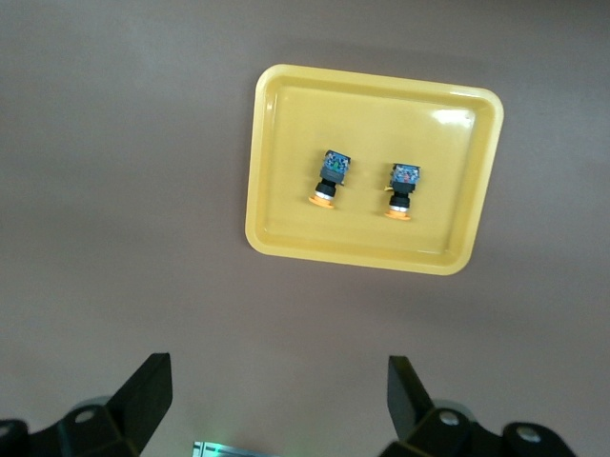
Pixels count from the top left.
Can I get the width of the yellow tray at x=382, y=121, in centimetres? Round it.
33 centimetres.
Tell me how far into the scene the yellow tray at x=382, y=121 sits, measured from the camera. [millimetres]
520 millimetres.
